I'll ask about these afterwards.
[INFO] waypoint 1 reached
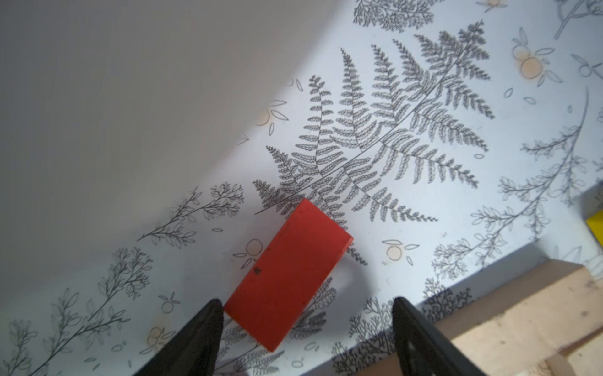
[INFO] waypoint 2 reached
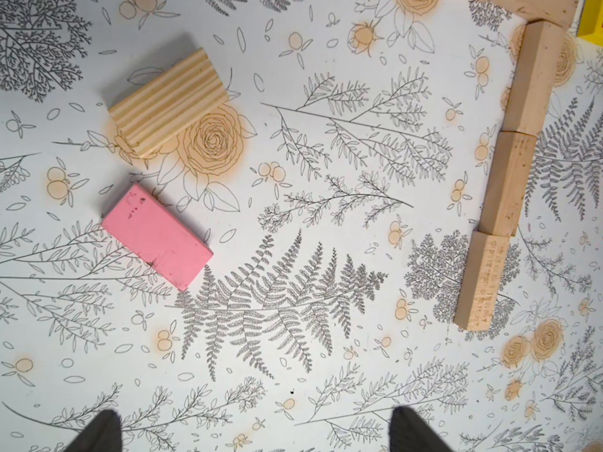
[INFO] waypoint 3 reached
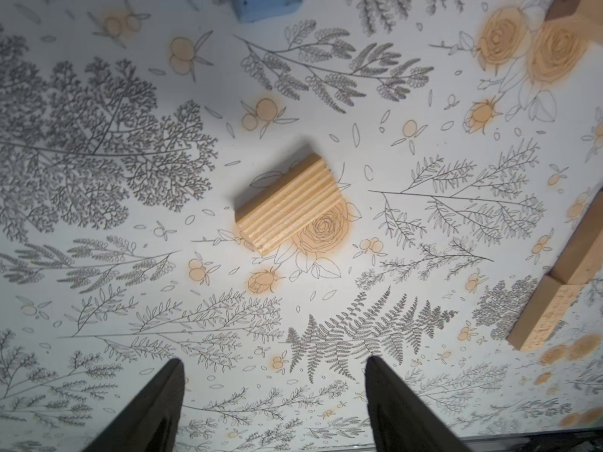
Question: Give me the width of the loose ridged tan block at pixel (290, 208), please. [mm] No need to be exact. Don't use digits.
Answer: thirty-one millimetres

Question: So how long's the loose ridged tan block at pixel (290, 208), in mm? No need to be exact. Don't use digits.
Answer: sixty-two millimetres

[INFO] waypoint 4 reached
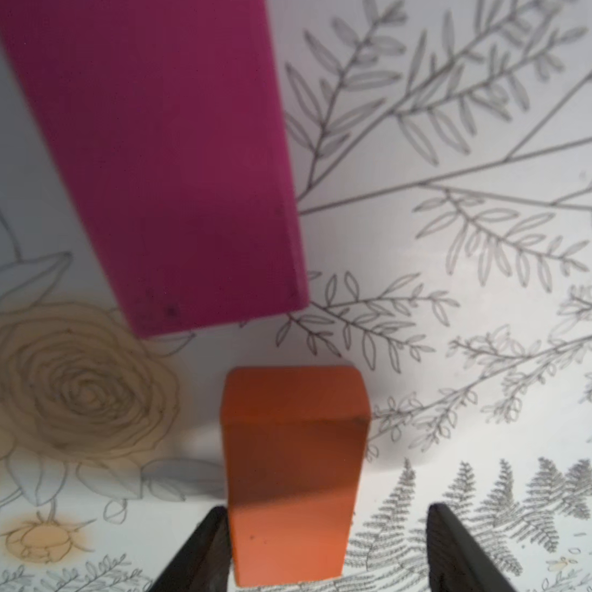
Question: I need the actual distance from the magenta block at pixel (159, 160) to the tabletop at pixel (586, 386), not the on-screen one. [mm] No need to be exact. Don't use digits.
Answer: one hundred ten millimetres

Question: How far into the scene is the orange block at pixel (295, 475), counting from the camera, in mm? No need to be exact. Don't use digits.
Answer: eighty-one millimetres

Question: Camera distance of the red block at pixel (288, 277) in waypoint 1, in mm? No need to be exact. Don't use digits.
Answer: ninety-six millimetres

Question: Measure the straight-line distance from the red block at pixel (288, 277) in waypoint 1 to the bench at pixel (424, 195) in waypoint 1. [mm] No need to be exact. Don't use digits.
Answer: eighty-one millimetres

